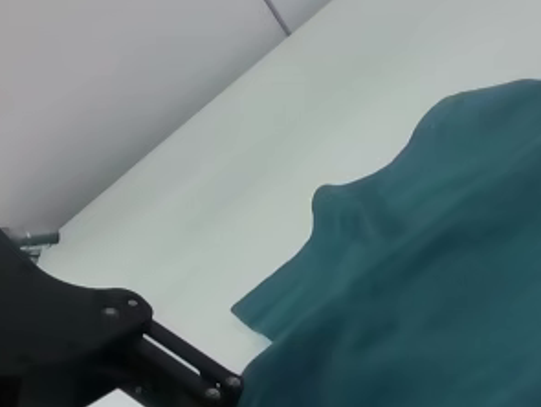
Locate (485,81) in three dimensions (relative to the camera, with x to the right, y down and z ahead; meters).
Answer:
(0.117, -0.066, 0.607)

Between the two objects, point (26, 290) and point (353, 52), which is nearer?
point (26, 290)

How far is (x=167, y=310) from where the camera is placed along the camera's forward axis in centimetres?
61.9

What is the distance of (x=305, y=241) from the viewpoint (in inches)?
23.09

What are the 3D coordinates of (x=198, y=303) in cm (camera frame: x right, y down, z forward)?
(-3.9, 5.5, 60.3)

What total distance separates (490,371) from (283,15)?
1.600 feet

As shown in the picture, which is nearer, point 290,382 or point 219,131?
point 290,382

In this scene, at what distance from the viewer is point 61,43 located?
31.55 inches

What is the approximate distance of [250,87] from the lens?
2.672ft

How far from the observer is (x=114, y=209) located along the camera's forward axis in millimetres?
786

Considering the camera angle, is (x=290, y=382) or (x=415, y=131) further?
(x=415, y=131)

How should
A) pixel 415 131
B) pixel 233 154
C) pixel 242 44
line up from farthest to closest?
1. pixel 242 44
2. pixel 233 154
3. pixel 415 131

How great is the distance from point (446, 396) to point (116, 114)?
466 millimetres

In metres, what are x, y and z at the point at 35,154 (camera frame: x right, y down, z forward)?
(-0.172, -0.035, 0.820)

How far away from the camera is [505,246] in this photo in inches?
18.48

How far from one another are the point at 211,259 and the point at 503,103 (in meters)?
0.19

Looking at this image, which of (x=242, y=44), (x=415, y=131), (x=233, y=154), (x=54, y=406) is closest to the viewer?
(x=54, y=406)

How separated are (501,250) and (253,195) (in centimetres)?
22.9

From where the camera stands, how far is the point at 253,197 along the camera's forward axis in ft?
2.19

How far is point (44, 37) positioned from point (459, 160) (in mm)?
367

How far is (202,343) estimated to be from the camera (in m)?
0.57

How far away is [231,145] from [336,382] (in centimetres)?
30.6

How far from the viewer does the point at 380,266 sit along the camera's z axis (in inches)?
20.03
